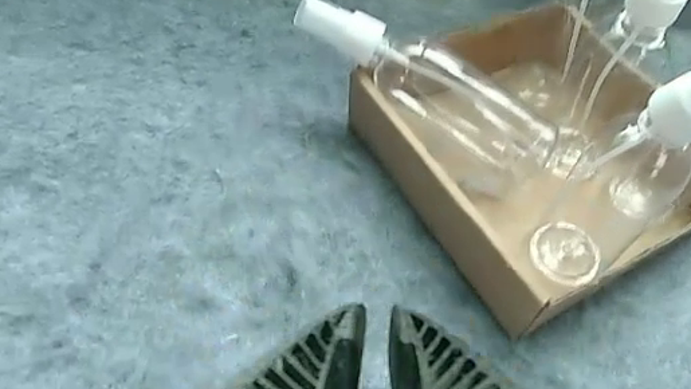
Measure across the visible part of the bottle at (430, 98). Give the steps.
Real span ≈ 15.0 cm
Edges: (302, 2), (532, 175)
Apparent span = √((532 - 302)² + (175 - 2)²) = 288 px
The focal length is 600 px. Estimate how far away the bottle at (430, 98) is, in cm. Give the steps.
Distance = focal length · real span / apparent span = 600 · 15.0 / 288 = 31.2 cm
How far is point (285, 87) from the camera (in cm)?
34.1
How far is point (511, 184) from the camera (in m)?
0.329
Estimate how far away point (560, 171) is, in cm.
34.2
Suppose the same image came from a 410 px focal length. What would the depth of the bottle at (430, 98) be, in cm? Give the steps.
Distance = focal length · real span / apparent span = 410 · 15.0 / 288 = 21.4 cm
